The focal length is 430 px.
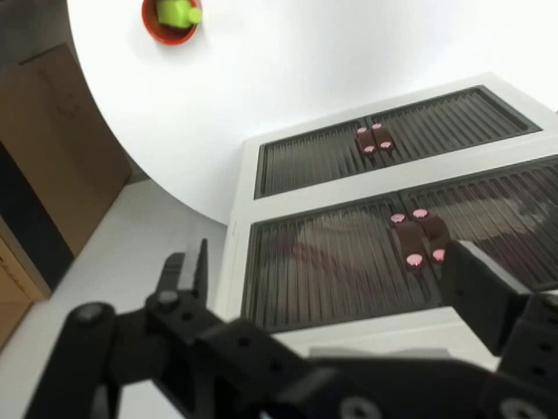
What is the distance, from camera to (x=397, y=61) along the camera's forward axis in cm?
75.3

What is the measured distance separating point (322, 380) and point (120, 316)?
5.9cm

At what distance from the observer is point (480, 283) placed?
0.454 feet

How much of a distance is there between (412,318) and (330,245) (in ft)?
0.473

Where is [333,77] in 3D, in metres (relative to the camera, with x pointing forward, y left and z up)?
(0.772, -0.096, 0.235)

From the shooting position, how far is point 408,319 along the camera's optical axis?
0.375m

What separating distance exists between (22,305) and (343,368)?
125.3 centimetres

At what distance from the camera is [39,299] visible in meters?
1.146

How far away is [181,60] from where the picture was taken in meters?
0.767

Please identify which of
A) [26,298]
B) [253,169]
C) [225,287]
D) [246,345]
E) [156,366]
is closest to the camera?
[246,345]

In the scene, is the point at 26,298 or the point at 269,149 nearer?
the point at 269,149

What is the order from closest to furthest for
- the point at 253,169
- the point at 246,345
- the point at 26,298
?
the point at 246,345 < the point at 253,169 < the point at 26,298

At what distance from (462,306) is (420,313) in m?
0.243

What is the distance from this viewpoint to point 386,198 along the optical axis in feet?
1.770

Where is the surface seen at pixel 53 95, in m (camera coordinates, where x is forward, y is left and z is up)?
(1.309, 0.719, 0.363)

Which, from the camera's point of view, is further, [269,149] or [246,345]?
[269,149]

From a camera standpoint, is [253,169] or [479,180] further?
[253,169]

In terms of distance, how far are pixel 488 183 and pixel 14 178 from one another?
111.6 cm

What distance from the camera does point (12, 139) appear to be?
1.108 meters

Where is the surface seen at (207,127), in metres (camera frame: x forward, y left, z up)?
(0.840, 0.143, 0.163)

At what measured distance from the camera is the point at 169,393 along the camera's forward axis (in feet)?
0.364

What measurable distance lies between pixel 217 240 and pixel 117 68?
1.735 ft

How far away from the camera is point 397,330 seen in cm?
37.0
